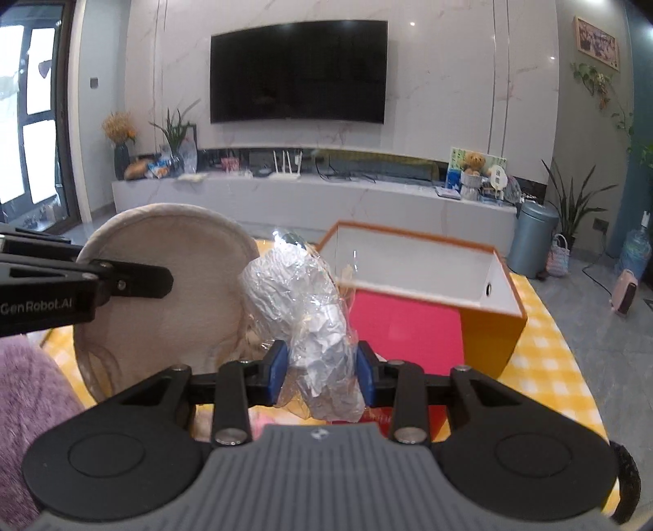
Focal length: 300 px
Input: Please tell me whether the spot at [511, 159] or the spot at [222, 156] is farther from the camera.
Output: The spot at [222, 156]
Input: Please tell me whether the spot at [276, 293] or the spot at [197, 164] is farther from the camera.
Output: The spot at [197, 164]
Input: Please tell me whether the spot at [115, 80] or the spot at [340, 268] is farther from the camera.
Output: The spot at [115, 80]
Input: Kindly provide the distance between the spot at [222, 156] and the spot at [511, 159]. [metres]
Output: Around 2.01 meters
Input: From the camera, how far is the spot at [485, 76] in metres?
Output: Around 1.38 meters
